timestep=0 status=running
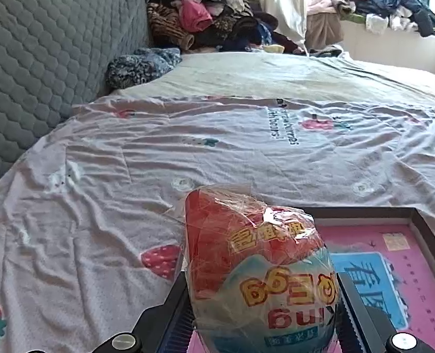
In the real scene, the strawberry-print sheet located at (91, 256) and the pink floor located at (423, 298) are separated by 403 mm, point to point.
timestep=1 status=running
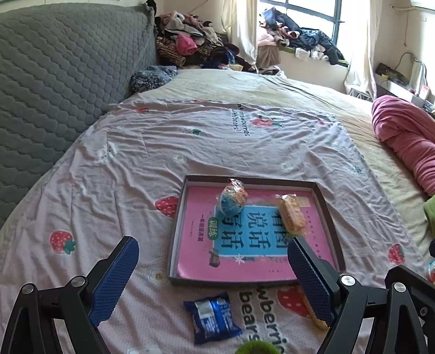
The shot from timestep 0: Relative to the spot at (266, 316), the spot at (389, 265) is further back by 251 mm.
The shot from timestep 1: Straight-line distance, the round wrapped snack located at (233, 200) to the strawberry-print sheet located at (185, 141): 278 mm.
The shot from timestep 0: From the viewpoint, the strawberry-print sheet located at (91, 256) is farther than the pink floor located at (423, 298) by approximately 94 mm.
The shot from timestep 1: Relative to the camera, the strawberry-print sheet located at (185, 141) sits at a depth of 574 mm.
